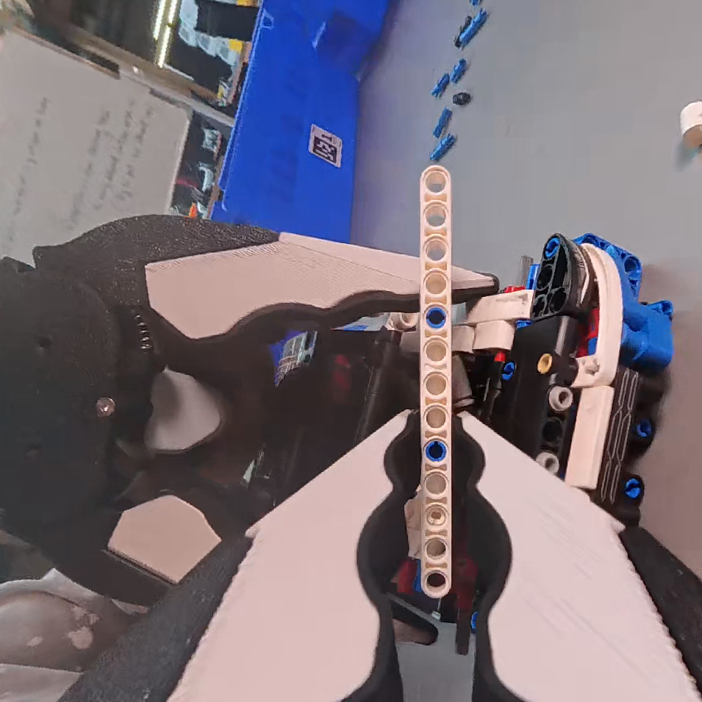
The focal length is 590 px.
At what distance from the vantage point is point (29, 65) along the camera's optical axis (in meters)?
2.454

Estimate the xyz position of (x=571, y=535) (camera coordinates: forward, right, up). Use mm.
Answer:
(86, 35, -30)

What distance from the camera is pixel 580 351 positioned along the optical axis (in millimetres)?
141

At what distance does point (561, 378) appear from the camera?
137 millimetres

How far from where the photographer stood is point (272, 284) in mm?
183

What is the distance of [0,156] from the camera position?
2.443 meters

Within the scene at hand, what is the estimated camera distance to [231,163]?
513 mm

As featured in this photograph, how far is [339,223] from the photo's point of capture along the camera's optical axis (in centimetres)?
54.3

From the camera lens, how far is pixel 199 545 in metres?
0.178

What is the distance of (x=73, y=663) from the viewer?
14.05 inches
